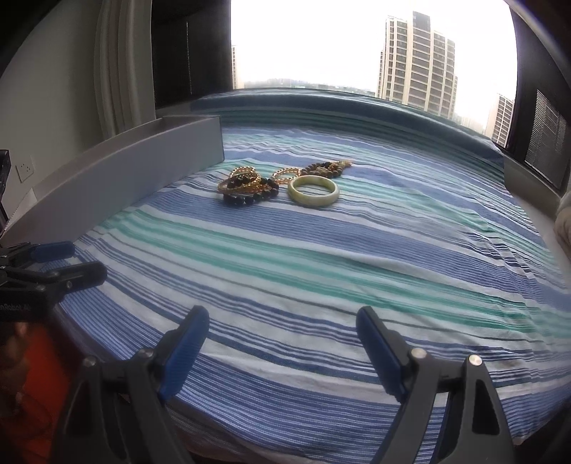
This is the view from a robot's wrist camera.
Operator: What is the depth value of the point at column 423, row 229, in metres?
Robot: It's roughly 0.262 m from the lens.
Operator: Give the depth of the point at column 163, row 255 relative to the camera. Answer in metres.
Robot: That's 0.220 m.
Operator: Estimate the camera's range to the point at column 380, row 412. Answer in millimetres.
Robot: That's 108 mm.
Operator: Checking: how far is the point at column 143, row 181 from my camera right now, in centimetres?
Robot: It's 31.1 cm away.
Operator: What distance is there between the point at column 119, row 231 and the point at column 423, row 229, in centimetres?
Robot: Best guess: 42.9 cm.
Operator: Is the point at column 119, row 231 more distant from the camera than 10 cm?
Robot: Yes.
